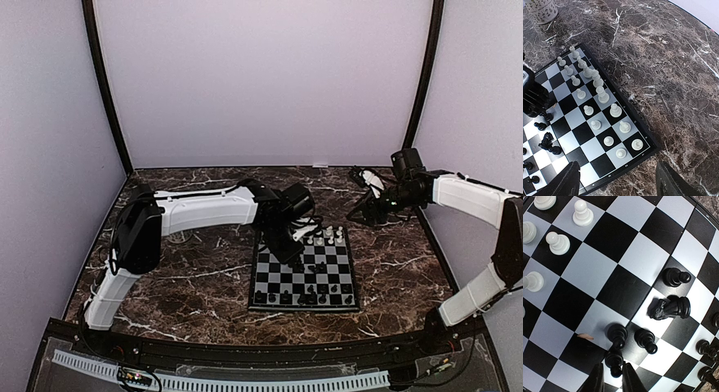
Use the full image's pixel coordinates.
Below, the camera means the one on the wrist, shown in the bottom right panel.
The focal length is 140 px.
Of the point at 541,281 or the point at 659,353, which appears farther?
the point at 659,353

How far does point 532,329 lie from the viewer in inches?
3.89

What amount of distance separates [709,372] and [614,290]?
14.0cm

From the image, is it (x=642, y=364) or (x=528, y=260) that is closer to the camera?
(x=528, y=260)

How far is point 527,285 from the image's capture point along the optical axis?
7.7cm

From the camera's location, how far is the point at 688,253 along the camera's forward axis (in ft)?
0.37

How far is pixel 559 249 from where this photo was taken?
0.09 meters

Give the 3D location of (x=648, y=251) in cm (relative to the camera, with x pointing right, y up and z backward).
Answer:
(2.2, 3.4, -10.6)

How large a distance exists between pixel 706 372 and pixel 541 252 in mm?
201

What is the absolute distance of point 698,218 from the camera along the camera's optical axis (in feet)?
0.36

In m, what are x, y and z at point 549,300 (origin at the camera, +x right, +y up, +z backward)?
(-0.055, -0.005, -0.099)

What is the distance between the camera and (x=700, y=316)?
4.69 inches

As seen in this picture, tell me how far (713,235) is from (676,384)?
0.532 feet

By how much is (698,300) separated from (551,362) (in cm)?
14.5

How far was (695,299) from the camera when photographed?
117mm

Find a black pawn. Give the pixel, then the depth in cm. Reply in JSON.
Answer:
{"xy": [614, 357], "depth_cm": 10.5}

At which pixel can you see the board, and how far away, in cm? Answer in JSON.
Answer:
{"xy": [621, 294], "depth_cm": 10.6}

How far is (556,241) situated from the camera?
0.08 metres
